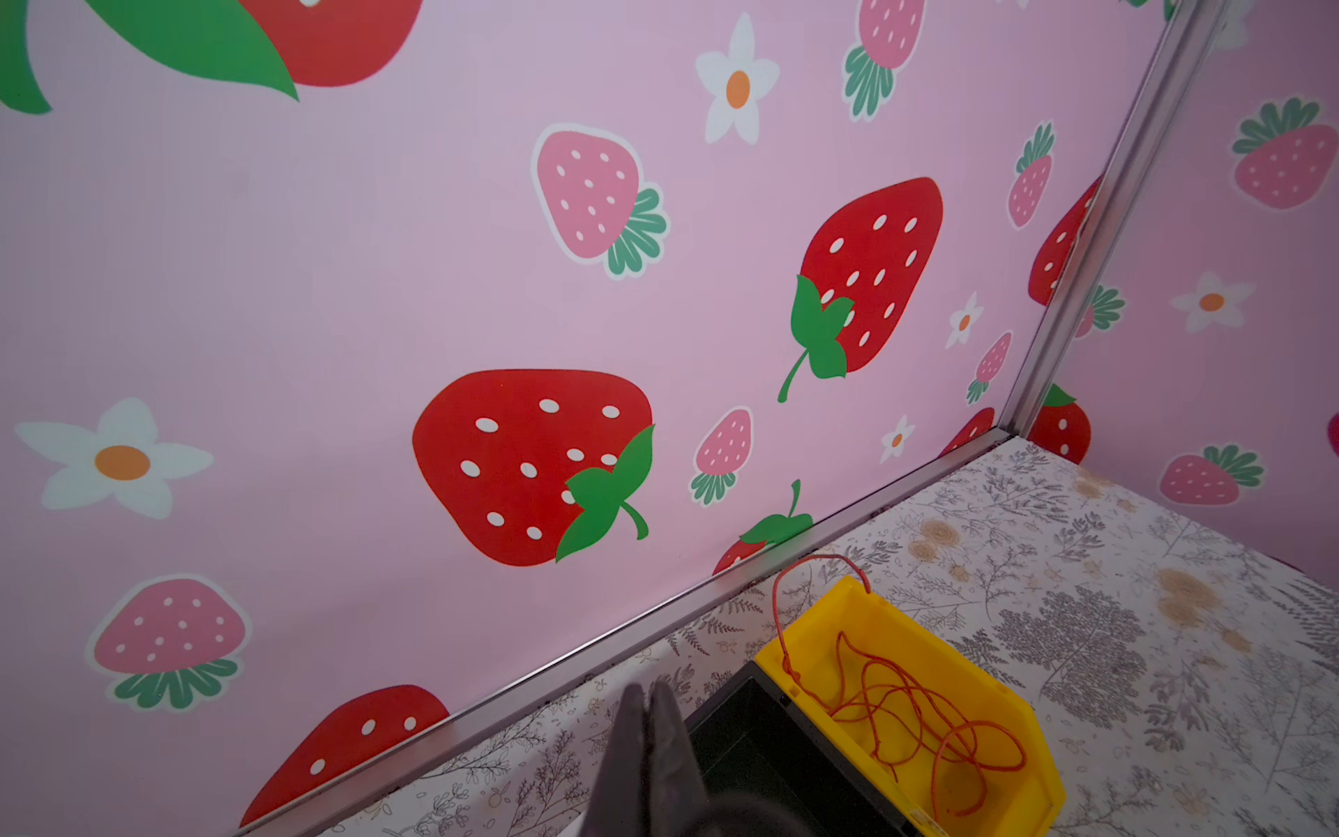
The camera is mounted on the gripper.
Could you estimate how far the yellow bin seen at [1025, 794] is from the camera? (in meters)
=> ~0.307m.
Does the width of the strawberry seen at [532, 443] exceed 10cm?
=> Yes.
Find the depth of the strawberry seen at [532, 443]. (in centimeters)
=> ~34.2cm.
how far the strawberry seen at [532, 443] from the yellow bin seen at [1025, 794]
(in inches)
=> ~15.7in.
